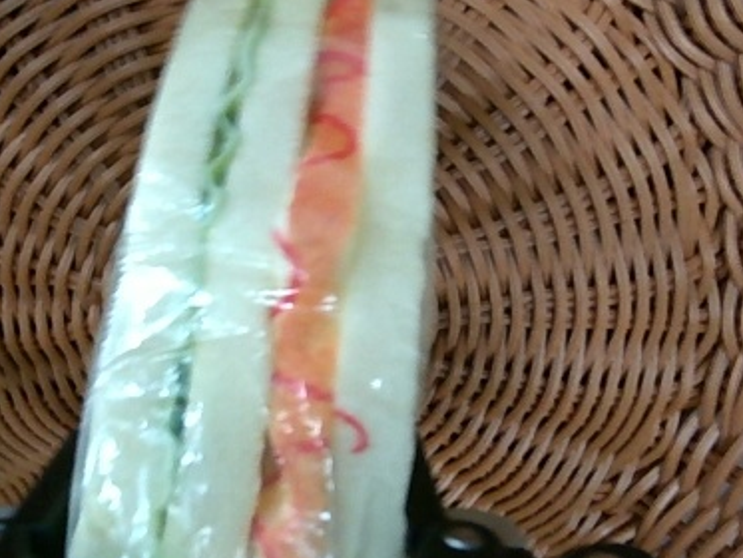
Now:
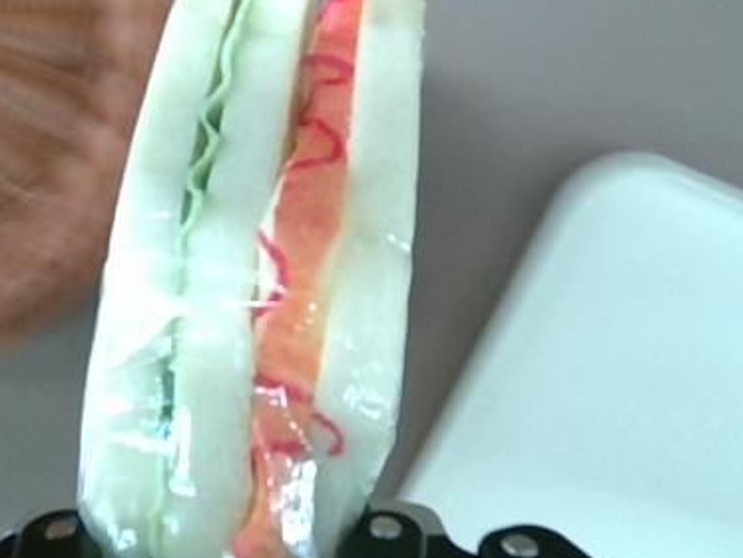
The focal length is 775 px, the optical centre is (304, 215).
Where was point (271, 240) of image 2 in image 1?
moved
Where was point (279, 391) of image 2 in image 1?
moved
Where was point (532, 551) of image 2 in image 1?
on the gripper
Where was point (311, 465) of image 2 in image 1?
moved
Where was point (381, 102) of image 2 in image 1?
moved
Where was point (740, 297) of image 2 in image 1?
out of view
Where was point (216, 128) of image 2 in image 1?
moved
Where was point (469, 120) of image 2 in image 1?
out of view
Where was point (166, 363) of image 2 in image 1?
moved
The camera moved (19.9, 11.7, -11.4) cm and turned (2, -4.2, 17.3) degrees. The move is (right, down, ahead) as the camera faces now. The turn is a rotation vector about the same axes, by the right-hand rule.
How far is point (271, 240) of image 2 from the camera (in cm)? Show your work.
Same point in image 1: it moved, so can't triangulate
Depth by eye ≈ 11.6 cm
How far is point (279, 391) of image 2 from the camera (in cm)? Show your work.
Same point in image 1: it moved, so can't triangulate
Depth by eye ≈ 10.9 cm
